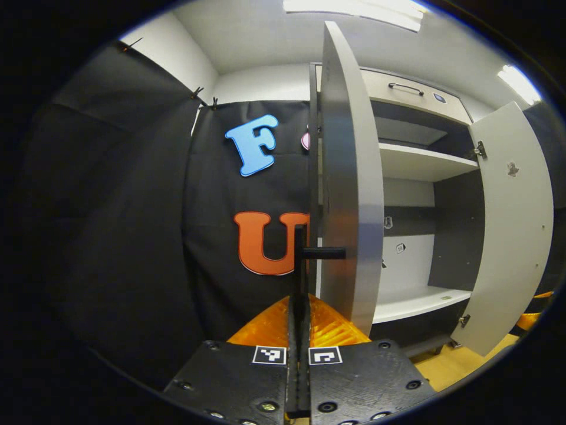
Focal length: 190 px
Given 500 mm, is pixel 220,136 nearer the camera than that? Answer yes or no.
no
How far from the camera would you say pixel 250,244 is? Tell me briefly.
Depth: 753 mm.
I want to know how far pixel 210,182 is from the camera. Answer in a sentence.
That's 760 mm.
How far is it from pixel 238,256 over to pixel 210,182? Tell me briefly.
approx 371 mm
Between pixel 228,211 and pixel 399,247, what's the distance? Tell me briefly.
Approximately 686 mm.
the depth at pixel 268,210? Tell me briefly.
Approximately 772 mm.
What's the depth to pixel 238,256? Tell me briefly.
Approximately 749 mm.
